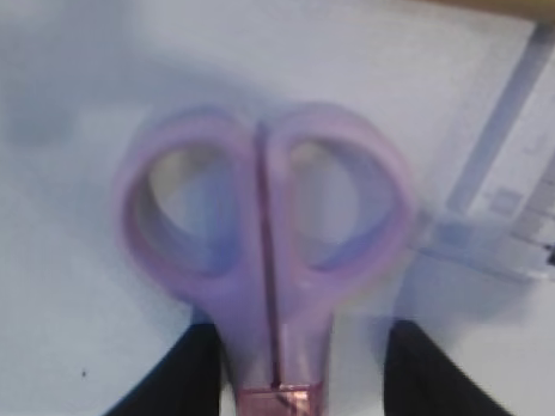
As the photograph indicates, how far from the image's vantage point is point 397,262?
112mm

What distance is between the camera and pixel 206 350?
0.344 feet

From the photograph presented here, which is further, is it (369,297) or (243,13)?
(369,297)

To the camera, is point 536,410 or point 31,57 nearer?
point 31,57

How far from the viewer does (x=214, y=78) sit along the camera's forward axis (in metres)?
0.097

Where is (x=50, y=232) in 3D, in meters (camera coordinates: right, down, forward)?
(-0.041, 0.004, 0.109)

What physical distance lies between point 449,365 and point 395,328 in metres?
0.018

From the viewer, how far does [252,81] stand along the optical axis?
98 millimetres

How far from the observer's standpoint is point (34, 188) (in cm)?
10.5

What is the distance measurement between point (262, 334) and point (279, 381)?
11 mm

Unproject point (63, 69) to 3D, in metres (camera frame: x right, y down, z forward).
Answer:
(-0.035, -0.022, 0.097)

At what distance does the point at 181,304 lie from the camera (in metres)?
0.115

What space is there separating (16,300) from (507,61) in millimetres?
99

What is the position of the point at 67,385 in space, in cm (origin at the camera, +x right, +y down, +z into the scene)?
(-4.3, 3.7, 12.3)

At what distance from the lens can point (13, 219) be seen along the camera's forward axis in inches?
4.24

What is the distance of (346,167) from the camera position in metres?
0.104

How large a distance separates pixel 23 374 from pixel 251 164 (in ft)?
0.216

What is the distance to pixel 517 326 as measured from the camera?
11.8 centimetres

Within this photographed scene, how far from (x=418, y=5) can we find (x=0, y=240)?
8.4 cm

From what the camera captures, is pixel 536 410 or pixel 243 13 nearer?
pixel 243 13
